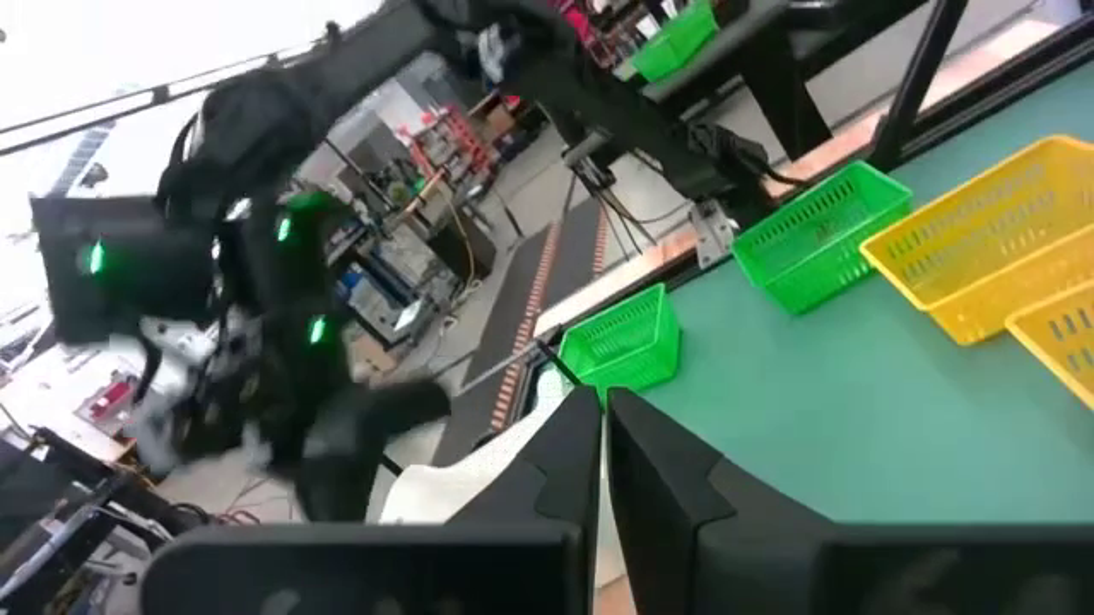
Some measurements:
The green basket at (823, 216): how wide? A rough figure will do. approximately 6 inches
